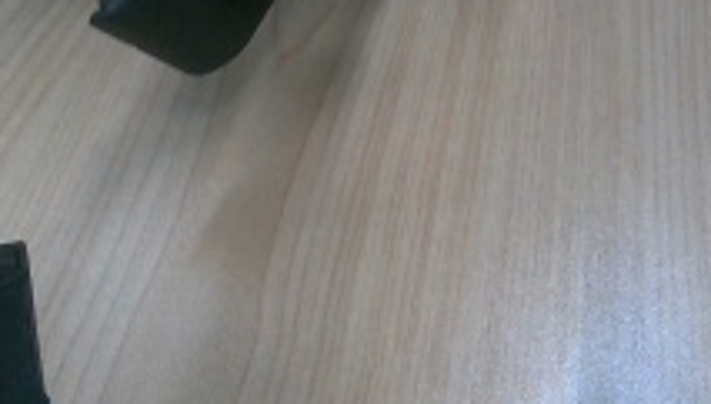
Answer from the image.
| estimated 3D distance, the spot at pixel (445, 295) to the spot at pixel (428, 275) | 0.5 cm |
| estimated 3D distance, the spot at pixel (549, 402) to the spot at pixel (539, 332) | 1.3 cm |
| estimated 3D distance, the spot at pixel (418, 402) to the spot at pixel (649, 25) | 10.7 cm |
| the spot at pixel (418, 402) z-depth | 11.7 cm |
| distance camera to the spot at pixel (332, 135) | 15.1 cm |
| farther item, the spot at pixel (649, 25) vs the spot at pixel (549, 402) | the spot at pixel (649, 25) |
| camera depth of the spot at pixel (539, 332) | 12.5 cm |
